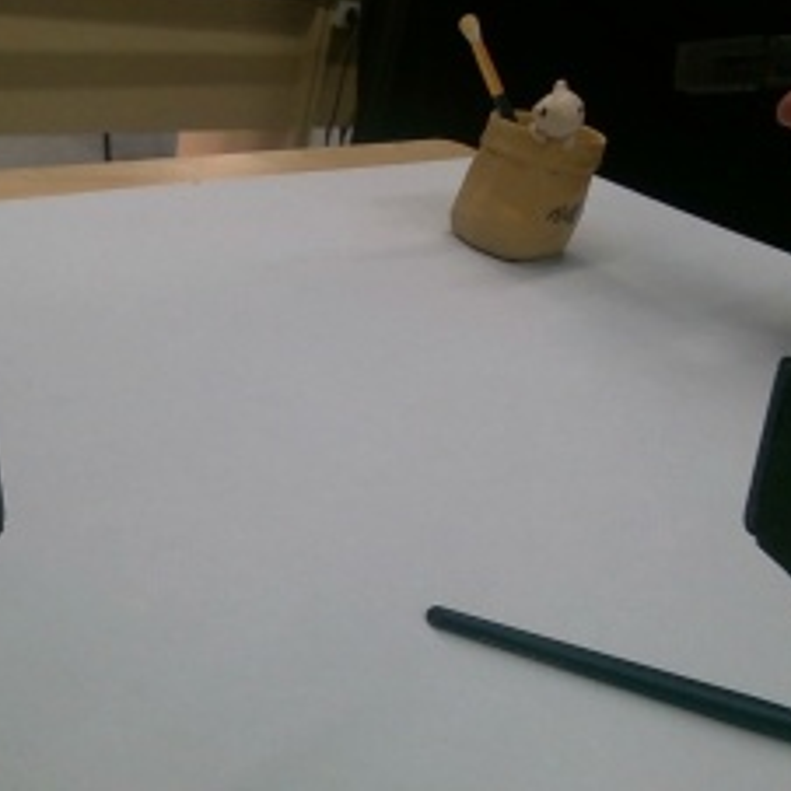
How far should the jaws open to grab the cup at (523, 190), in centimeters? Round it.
7

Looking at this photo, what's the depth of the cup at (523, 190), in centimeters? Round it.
45

